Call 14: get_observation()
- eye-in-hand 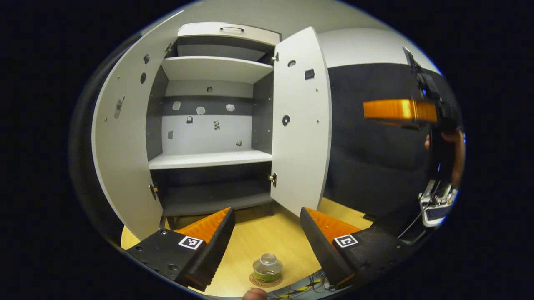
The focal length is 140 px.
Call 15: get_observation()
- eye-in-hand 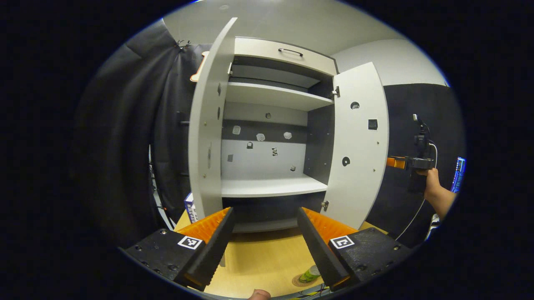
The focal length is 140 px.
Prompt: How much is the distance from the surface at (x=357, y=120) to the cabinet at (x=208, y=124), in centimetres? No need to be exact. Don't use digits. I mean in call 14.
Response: one hundred twenty centimetres

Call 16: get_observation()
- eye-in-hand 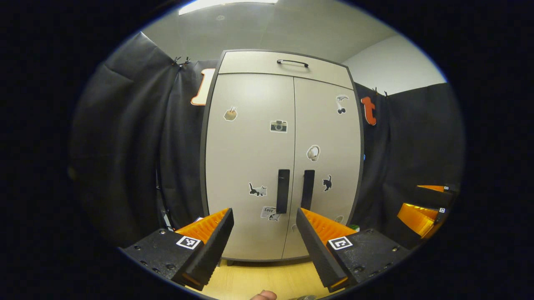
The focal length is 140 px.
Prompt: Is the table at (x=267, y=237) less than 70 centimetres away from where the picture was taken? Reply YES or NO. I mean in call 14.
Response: YES

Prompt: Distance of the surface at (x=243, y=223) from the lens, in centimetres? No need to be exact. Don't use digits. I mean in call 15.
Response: fifty-one centimetres

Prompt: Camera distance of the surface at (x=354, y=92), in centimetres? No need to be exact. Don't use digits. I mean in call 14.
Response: ninety-five centimetres

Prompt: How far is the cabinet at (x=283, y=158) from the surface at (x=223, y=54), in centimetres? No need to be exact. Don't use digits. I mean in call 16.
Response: forty-eight centimetres

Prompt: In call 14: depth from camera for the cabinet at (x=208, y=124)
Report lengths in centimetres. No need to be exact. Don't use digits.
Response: sixty-two centimetres

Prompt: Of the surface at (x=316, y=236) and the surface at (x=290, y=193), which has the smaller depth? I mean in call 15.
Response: the surface at (x=316, y=236)

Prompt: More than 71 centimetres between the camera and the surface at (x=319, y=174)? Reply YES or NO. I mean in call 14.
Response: NO

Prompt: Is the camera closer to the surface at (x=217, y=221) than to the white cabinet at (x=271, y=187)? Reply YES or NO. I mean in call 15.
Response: YES

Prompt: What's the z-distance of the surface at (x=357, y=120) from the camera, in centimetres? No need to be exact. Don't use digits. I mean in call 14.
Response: ninety-seven centimetres

